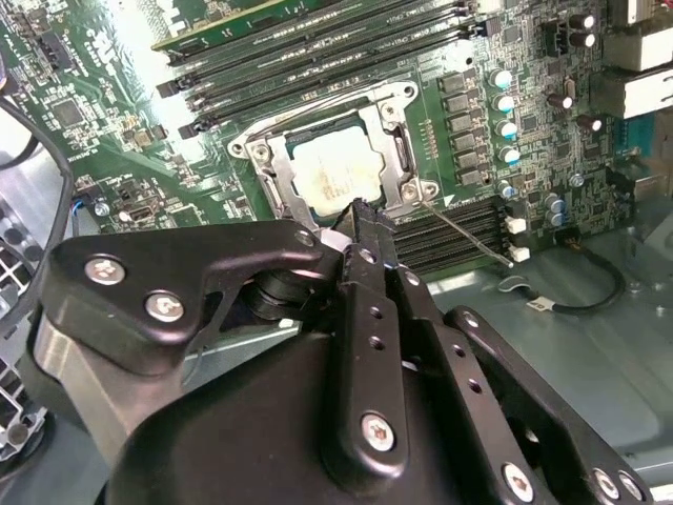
Prompt: How much larger is the depth of point (60, 209) than that of point (103, 258) (cm)? Say it as you would aloud.
Response: thirteen centimetres

Prompt: How much distance separates the camera from point (606, 41) (cm)? Say it as you would aloud.
Response: twenty centimetres

Prompt: From point (103, 258), how far is point (606, 41) (cm)? Say it as you would aloud.
Response: twenty-four centimetres

Prompt: Give the 3D distance separating point (60, 209) and point (283, 267). I need it in cm. Say it as you would aloud.
Response: sixteen centimetres

Prompt: Is the camera closer to point (335, 445) than to point (370, 36)? Return a boolean.
Response: true

Prompt: Which is further off, point (640, 158) or point (283, 267)?
Response: point (640, 158)

